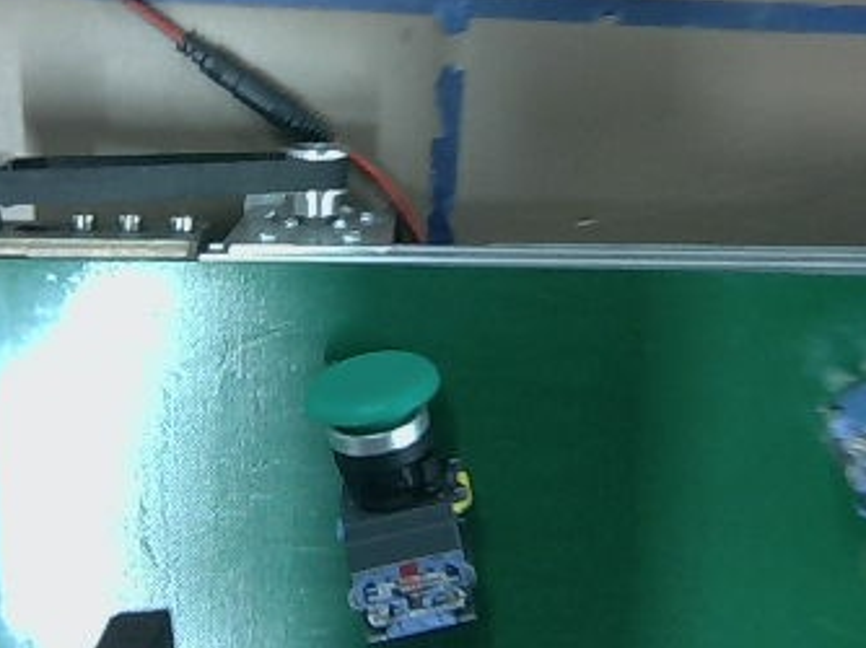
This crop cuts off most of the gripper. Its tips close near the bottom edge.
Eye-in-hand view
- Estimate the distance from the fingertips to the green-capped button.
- Looks like 192 mm.
